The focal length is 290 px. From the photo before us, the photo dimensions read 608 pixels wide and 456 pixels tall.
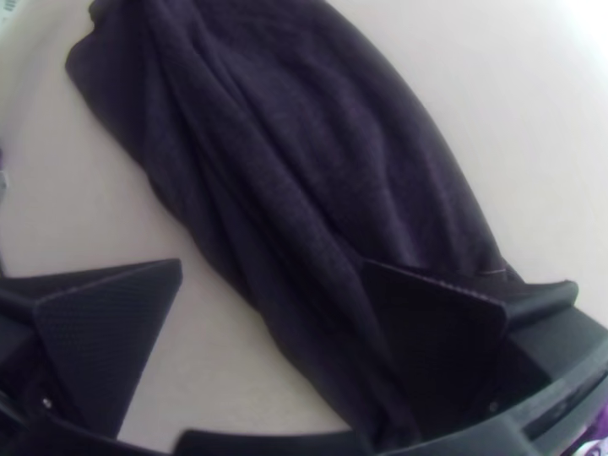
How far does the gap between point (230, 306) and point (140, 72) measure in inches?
7.59

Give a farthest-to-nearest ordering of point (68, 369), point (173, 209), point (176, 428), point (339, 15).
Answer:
point (176, 428) > point (173, 209) > point (339, 15) > point (68, 369)

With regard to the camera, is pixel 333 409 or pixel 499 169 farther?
pixel 333 409

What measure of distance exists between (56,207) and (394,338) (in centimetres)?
30.6

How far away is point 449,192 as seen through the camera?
0.509 ft

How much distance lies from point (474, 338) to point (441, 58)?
0.177 meters

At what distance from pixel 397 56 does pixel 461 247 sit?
0.416ft

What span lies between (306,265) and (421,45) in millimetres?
162

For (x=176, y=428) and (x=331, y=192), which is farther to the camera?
(x=176, y=428)

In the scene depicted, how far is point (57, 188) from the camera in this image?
0.682 ft

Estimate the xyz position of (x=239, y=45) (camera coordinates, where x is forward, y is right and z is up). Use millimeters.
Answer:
(159, -40, 119)

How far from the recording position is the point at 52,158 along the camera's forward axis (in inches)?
8.03

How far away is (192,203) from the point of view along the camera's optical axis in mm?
182

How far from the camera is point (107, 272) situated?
0.065 m

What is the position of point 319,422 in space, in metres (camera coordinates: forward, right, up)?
(0.204, 0.017, -0.165)

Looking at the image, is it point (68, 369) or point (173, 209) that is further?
point (173, 209)

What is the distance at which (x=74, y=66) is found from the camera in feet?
0.605

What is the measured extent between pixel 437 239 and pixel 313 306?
0.285ft

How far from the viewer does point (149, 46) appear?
169 millimetres

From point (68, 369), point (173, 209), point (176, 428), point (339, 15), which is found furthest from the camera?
point (176, 428)

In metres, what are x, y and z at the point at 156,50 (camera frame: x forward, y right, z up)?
(0.167, -0.109, 0.132)

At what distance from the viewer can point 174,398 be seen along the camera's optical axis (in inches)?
8.73

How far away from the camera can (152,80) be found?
0.172 meters
